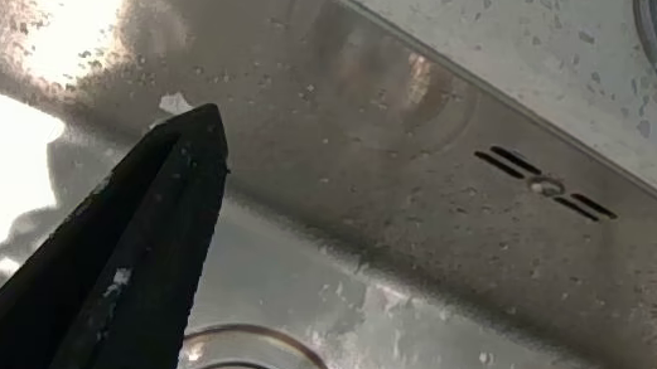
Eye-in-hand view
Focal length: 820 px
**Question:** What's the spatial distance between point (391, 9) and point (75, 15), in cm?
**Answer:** Roughly 11.5 cm.

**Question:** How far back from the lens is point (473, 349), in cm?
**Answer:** Roughly 42.8 cm.

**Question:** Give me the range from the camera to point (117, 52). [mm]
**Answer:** Roughly 281 mm.

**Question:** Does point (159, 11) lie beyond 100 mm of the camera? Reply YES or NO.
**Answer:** YES.

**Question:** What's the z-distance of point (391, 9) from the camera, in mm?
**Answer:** Roughly 194 mm.

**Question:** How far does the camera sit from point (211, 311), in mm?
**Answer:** Roughly 387 mm.

